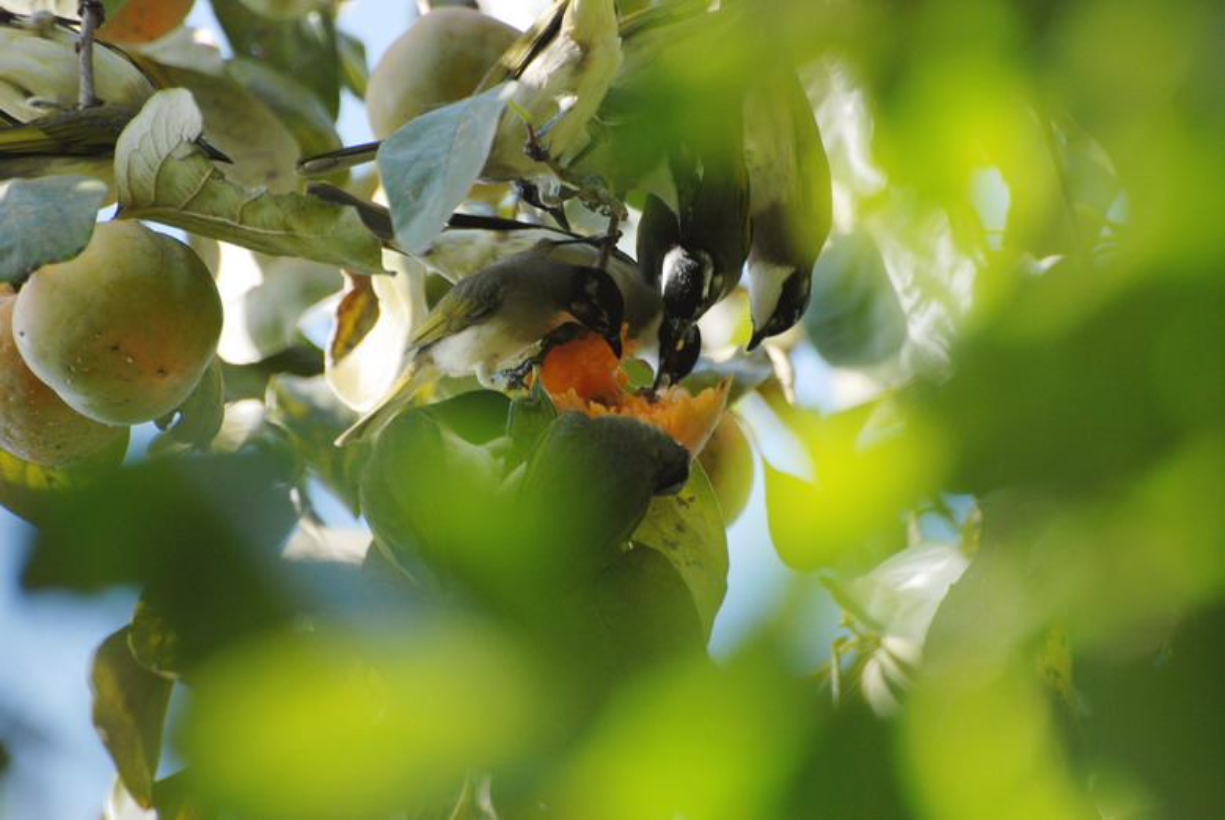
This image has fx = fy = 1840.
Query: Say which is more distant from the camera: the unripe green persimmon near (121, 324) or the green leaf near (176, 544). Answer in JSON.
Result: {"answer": "unripe green persimmon"}
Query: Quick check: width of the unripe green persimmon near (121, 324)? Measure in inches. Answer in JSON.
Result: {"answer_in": 2.6}
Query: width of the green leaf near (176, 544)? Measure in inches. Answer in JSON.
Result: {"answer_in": 2.1}
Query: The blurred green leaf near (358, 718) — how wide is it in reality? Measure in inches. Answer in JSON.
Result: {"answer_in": 1.9}
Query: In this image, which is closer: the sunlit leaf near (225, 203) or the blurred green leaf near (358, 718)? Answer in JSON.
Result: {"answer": "blurred green leaf"}
